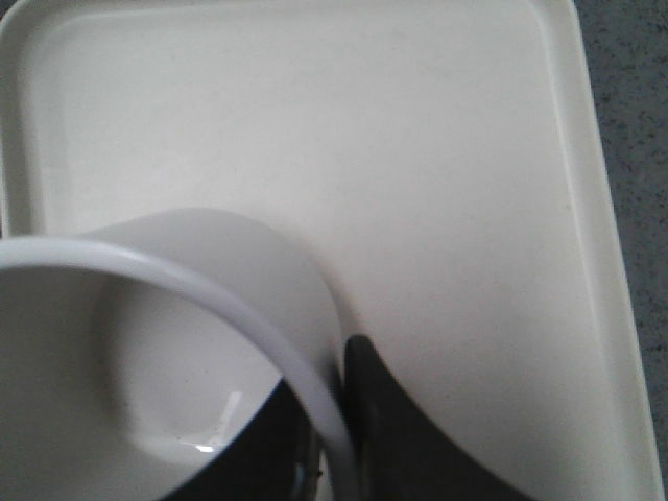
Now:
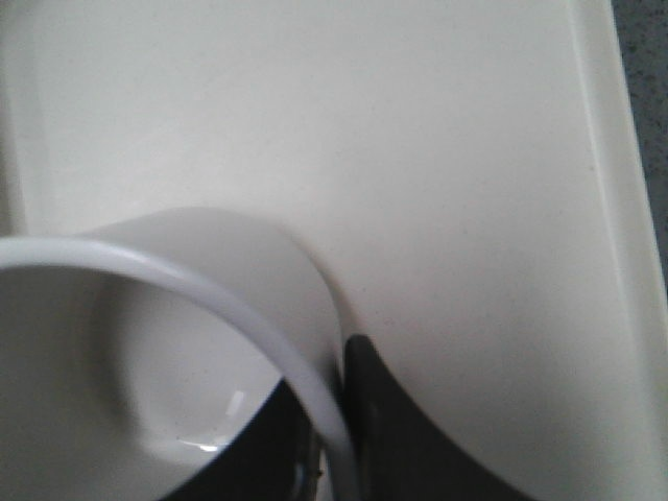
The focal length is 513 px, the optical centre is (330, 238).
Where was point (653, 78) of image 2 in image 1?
[625, 127]
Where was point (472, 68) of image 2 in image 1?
[460, 114]
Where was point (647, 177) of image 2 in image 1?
[619, 216]
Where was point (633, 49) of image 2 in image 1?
[606, 100]
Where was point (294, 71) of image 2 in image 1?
[299, 112]
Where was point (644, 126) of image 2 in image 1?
[616, 170]
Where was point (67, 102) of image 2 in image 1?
[90, 136]
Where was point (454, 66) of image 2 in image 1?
[444, 111]
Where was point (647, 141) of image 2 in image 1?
[619, 183]
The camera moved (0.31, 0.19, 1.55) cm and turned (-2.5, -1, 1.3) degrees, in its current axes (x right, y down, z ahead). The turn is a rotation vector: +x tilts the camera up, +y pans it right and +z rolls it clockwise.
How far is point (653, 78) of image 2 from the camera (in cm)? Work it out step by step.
In image 1: (625, 127)
Lens distortion: small
With the camera's turn undone = (625, 127) rotated by (2.5, 1, -1.3) degrees = (637, 95)
Disparity in y = 95 - 78 = 17 px
Pixels from centre = 95 - 238 = -143 px
Depth = (focal length * move down - pixels from centre * move ahead) / disparity = (513 * 0.19 - (-143) * 1.55) / 17 = (97.47 - (-221.65)) / 17 = 319.12 / 17 = 18.8 cm
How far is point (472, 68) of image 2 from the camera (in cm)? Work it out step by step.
In image 1: (460, 114)
Lens distortion: small
With the camera's turn undone = (460, 114) rotated by (2.5, 1, -1.3) degrees = (468, 86)
Disparity in y = 86 - 68 = 18 px
Pixels from centre = 86 - 238 = -152 px
Depth = (focal length * move down - pixels from centre * move ahead) / disparity = (513 * 0.19 - (-152) * 1.55) / 18 = (97.47 - (-235.6)) / 18 = 333.07 / 18 = 18.5 cm
